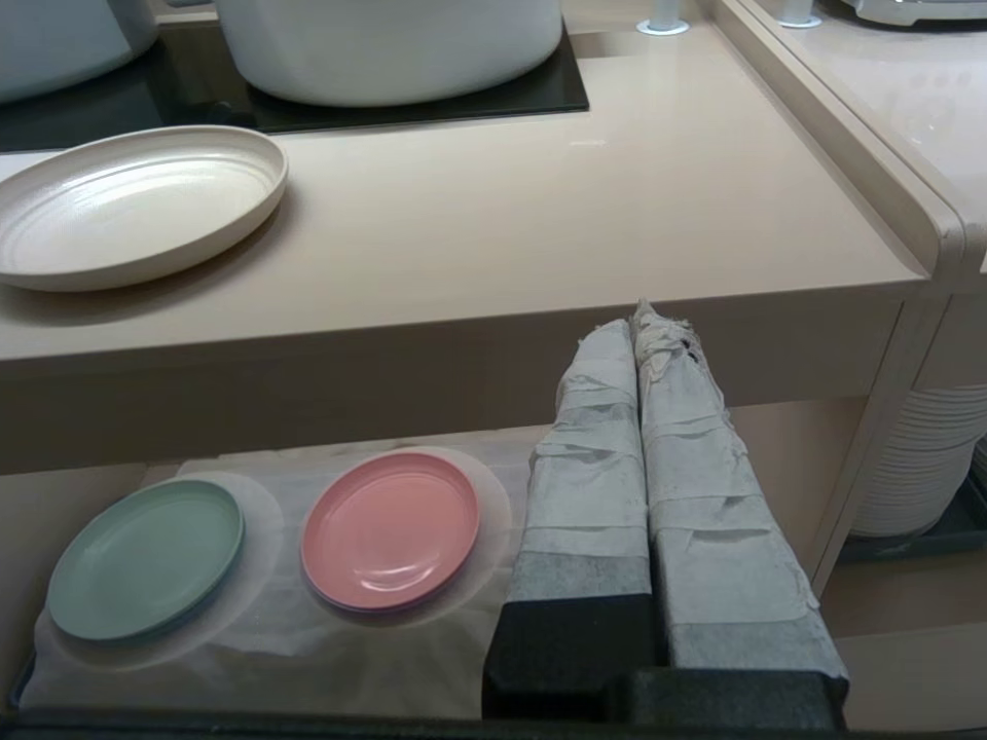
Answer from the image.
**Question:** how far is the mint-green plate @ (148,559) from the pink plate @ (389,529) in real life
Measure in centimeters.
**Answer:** Around 26.7 centimeters, point to point.

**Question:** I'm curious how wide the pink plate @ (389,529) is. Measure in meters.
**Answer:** About 0.192 meters.

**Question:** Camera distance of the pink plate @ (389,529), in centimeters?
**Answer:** Maybe 73.0 centimeters.

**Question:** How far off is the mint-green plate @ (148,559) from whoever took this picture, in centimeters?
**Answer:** 72.1 centimeters.

